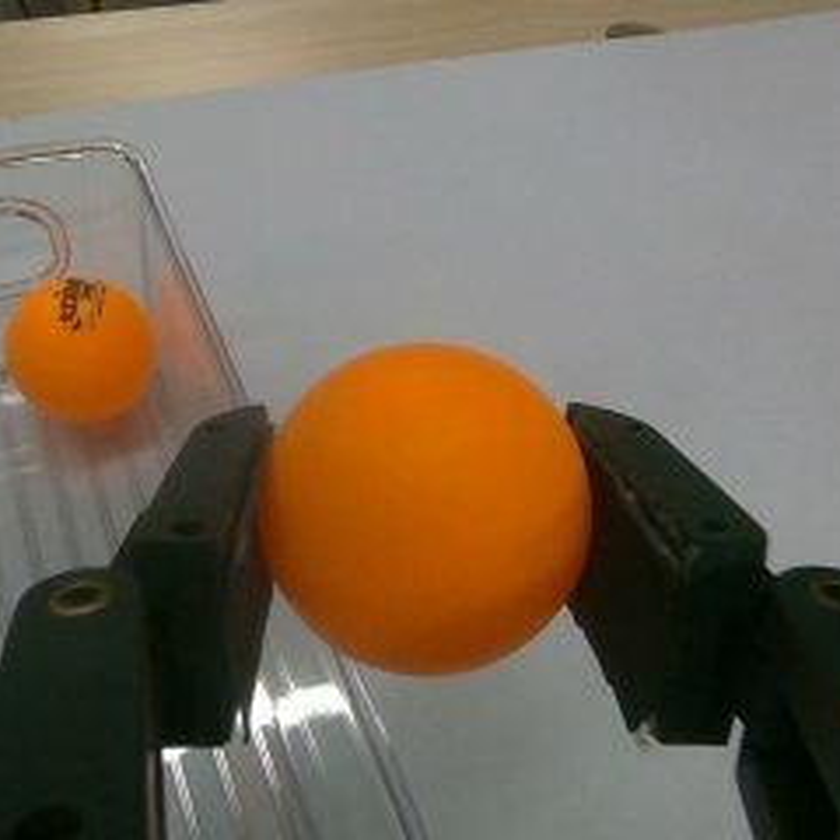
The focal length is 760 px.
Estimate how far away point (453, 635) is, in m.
0.08
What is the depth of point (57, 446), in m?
0.22
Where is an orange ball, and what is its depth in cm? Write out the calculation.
Position in the image: (78, 341)
Opposite edges: (5, 350), (152, 350)
Size in the image = 152 - 5 = 147 px
Actual size ≈ 3.7 cm
Distance = focal length × actual size / size in the image = 760 × 3.7 / 147 = 19.1 cm
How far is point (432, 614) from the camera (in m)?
0.08
